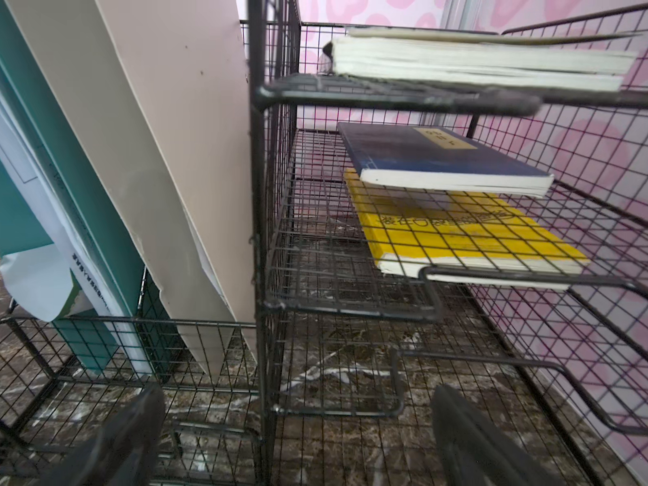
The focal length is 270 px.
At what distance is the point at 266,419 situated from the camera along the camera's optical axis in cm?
12.3

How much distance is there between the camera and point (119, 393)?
203 mm

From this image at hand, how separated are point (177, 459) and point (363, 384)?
0.148 m

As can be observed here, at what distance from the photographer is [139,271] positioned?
0.561ft

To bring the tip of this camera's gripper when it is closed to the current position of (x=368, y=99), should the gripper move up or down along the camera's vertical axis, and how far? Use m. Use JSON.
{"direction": "up", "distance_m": 0.080}

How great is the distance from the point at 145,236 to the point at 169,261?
2.5 centimetres

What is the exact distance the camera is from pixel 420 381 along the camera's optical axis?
0.246m

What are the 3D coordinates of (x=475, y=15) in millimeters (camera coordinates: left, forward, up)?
(-202, 392, 287)

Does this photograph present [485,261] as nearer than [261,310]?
No

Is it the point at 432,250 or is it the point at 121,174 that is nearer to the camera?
the point at 121,174

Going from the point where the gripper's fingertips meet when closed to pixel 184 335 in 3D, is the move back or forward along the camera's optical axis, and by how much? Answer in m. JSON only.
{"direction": "forward", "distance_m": 0.081}

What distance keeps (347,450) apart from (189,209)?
185mm

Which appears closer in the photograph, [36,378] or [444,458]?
[444,458]

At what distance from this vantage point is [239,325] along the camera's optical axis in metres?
0.169

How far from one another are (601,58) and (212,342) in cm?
27.8

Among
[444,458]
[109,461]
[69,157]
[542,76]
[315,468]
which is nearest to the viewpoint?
[109,461]

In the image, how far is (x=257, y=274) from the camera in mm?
82

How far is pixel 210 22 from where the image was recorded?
0.566 feet

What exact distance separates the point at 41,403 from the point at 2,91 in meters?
0.211

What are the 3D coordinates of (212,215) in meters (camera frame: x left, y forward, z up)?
(0.064, 0.149, 0.015)

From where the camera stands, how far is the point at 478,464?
0.255ft

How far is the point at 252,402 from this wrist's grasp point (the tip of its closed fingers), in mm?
143

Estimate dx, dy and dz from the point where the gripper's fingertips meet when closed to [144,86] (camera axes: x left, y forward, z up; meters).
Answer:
(0.065, 0.010, 0.111)

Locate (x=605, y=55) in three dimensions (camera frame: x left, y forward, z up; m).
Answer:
(-0.134, 0.146, 0.084)

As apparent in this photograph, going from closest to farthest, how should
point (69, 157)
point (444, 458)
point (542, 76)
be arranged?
point (444, 458) < point (69, 157) < point (542, 76)

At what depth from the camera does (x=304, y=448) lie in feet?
0.625
